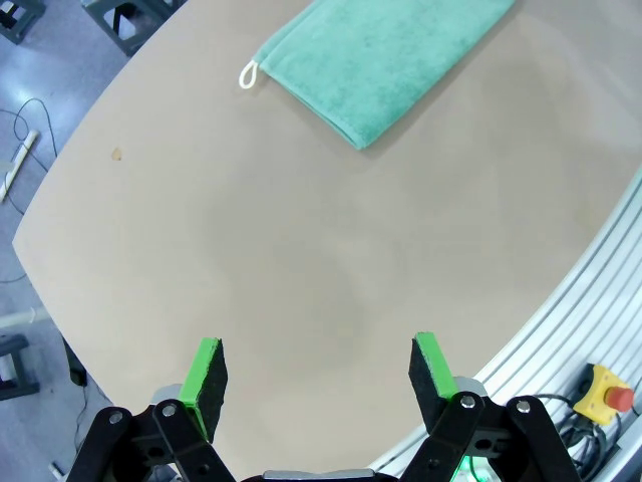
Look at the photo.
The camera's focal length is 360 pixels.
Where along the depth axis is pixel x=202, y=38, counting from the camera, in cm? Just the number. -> 40.0
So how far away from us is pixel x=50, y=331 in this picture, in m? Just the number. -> 1.427
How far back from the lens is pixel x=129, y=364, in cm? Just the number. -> 41.0
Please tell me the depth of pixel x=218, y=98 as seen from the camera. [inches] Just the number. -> 15.6
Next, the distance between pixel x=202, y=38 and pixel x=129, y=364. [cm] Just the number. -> 43.0
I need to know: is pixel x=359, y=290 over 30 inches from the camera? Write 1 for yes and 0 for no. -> 0
